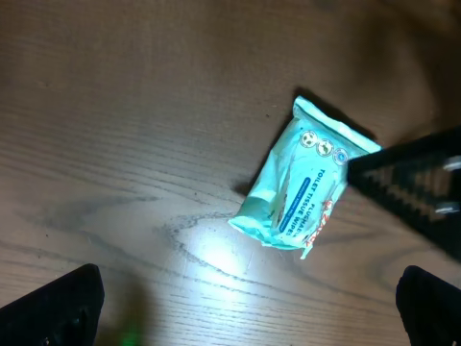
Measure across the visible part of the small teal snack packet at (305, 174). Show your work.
Physical size ≈ 12.0 cm
Endpoints: (262, 243), (339, 121)
Size in pixels = √((339 - 262)² + (243 - 121)²) = 144 px
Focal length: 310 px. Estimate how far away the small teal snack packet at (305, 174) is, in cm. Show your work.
Distance from the camera = focal length × physical size / size in pixels = 310 × 12.0 / 144 = 25.8 cm
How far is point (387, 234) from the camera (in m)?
0.306
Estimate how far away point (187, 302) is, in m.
0.311
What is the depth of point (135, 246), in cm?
29.2
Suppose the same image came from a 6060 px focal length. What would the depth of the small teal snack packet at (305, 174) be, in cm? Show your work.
Distance from the camera = focal length × physical size / size in pixels = 6060 × 12.0 / 144 = 505.0 cm
